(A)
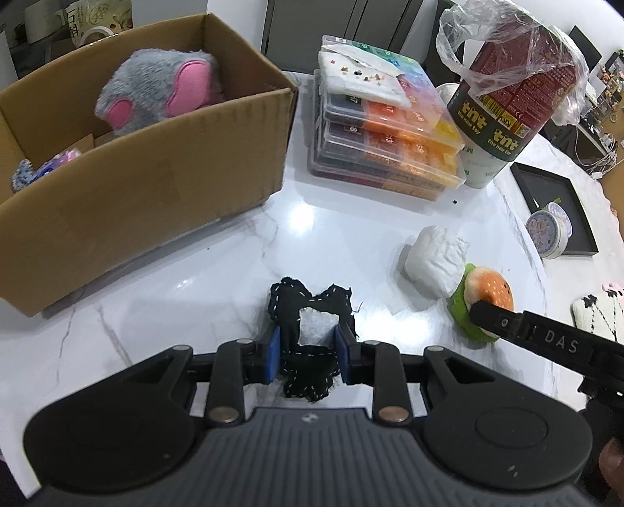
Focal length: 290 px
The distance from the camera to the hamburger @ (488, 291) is 7.3 inches.
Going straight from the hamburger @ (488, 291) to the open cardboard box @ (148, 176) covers 8.9 inches.
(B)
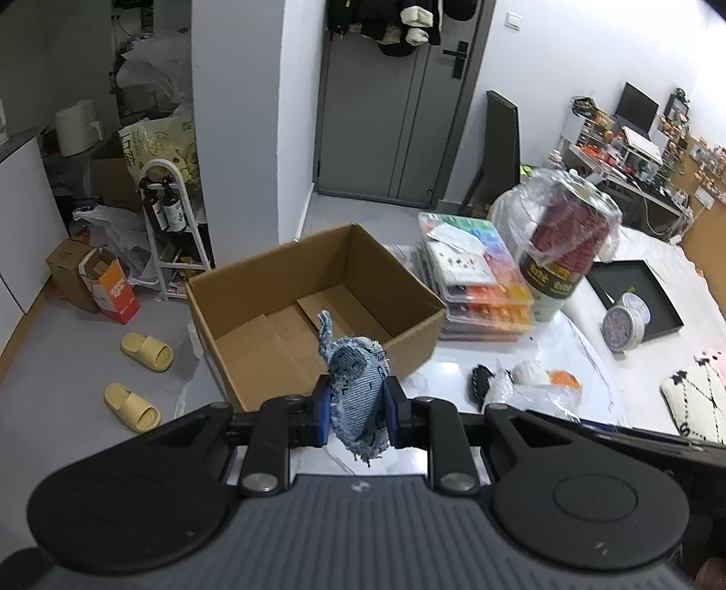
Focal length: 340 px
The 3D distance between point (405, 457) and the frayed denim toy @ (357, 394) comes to 8.3 inches.
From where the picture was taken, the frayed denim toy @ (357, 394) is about 5.3 inches away.
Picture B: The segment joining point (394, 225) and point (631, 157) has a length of 61.7 inches.
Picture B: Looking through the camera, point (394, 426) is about 4.0 inches away.
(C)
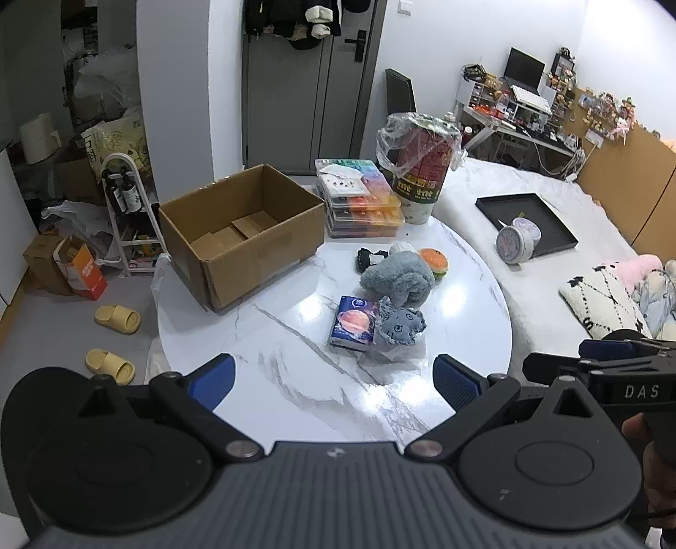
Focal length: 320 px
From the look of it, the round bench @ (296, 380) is 14.1 inches from the camera.
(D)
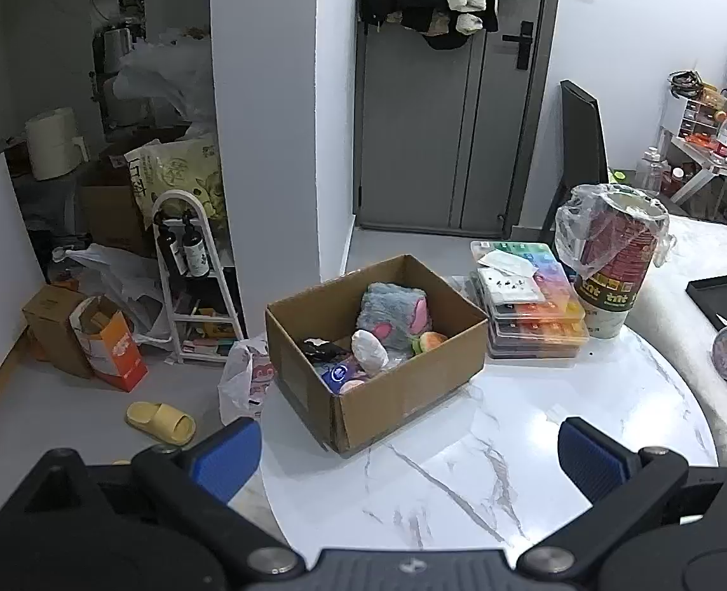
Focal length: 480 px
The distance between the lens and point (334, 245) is 63.4 inches.
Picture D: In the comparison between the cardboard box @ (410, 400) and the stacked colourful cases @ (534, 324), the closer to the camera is the cardboard box.
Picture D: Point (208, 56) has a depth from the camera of 40.5 inches.
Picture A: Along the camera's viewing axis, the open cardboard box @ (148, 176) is 4.5 inches out.
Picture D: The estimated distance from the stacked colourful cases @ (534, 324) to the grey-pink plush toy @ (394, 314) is 7.5 inches.
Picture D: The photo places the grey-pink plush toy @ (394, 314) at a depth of 21.2 inches.
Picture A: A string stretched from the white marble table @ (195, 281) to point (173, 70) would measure 5.6 inches.
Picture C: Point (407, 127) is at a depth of 19.5 inches.
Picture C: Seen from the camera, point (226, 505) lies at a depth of 1.6 inches.
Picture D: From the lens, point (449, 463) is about 18.5 inches away.
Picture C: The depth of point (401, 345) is 13.6 inches.
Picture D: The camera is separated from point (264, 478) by 17.8 inches.
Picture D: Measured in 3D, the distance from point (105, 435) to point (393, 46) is 69.7 inches.
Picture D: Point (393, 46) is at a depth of 68.5 inches.
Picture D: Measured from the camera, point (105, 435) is 50.2 inches away.
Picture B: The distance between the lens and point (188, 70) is 29.0 inches.
